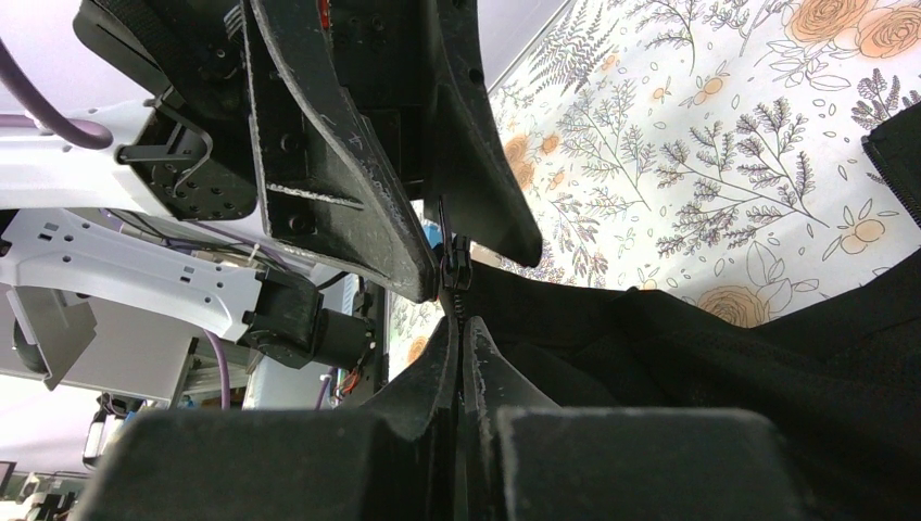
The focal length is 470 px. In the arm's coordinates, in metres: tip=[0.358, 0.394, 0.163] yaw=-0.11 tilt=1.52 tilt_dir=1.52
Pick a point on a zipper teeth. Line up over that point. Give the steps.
Zipper teeth: at (893, 181)
Where the gripper would land: (462, 323)
Offset right in the picture ≈ 0.108 m
Offset up in the picture ≈ 0.075 m
Picture right, in the arm's axes = (cos(yaw), sin(yaw)) = (cos(-0.11), sin(-0.11)) = (0.994, -0.110)
Picture up, in the arm's axes = (-sin(yaw), cos(yaw)) = (0.110, 0.994)
Move = offset right * picture right + offset up * picture up = 0.108 * (0.994, -0.110) + 0.075 * (0.110, 0.994) = (0.116, 0.063) m
Goal = tip + move = (0.358, 0.394) + (0.116, 0.063) = (0.474, 0.457) m
Distance to move = sqrt(0.116^2 + 0.063^2) = 0.132 m
Lined up before moving (within 0.02 m)? 0.132 >= 0.02, so no
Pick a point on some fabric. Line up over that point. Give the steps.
Fabric: at (685, 109)
Where the gripper would land: (462, 323)
Offset right in the picture ≈ 0.046 m
Offset up in the picture ≈ 0.194 m
Picture right, in the arm's axes = (cos(yaw), sin(yaw)) = (cos(-0.11), sin(-0.11)) = (0.994, -0.110)
Picture up, in the arm's axes = (-sin(yaw), cos(yaw)) = (0.110, 0.994)
Move = offset right * picture right + offset up * picture up = 0.046 * (0.994, -0.110) + 0.194 * (0.110, 0.994) = (0.067, 0.188) m
Goal = tip + move = (0.358, 0.394) + (0.067, 0.188) = (0.425, 0.582) m
Distance to move = sqrt(0.067^2 + 0.188^2) = 0.200 m
Lined up before moving (within 0.02 m)? 0.200 >= 0.02, so no
